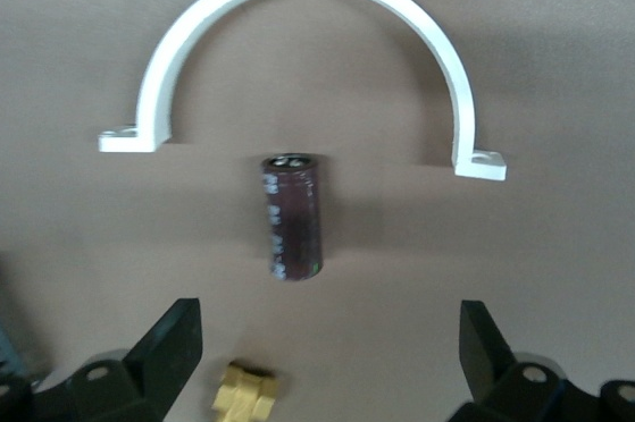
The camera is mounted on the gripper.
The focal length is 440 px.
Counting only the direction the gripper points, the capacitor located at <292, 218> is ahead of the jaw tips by 5.6 centimeters.
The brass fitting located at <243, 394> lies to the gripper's left.
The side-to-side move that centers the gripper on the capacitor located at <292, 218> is 2.2 centimeters to the left.
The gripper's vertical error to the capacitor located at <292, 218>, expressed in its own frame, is 2.8 centimeters up.
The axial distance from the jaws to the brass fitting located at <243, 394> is 9.0 centimeters.
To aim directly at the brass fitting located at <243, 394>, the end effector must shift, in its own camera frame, down.
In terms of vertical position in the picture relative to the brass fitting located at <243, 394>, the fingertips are further up.
